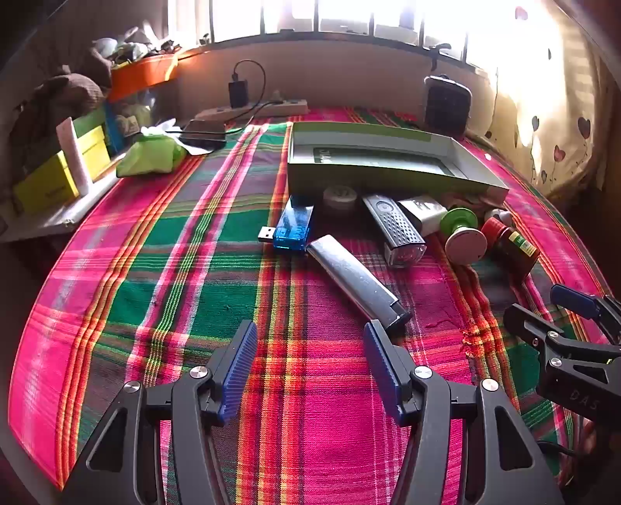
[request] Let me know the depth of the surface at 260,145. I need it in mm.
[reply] 306
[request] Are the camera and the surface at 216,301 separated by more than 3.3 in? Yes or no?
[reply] yes
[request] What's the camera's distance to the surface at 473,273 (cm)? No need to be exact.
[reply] 15
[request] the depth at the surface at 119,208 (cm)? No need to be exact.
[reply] 22
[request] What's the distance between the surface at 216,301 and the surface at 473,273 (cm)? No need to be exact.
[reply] 19
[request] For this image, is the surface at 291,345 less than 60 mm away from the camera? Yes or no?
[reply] no
